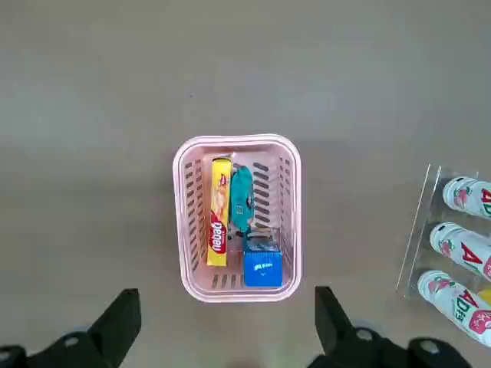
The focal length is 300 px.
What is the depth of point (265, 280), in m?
0.462
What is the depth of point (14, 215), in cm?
63.4
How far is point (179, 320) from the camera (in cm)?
67.0
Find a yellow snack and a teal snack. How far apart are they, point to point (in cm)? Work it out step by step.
Yellow snack: at (220, 165), depth ≈ 51.5 cm
Teal snack: at (241, 185), depth ≈ 56.6 cm
Offset in the image plane ≈ 5.0 cm
Depth offset = 56.6 - 51.5 = 5.1 cm
Straight-line distance = √(offset in the image plane² + depth offset²) = √(5.0² + 5.1²) = 7.1 cm
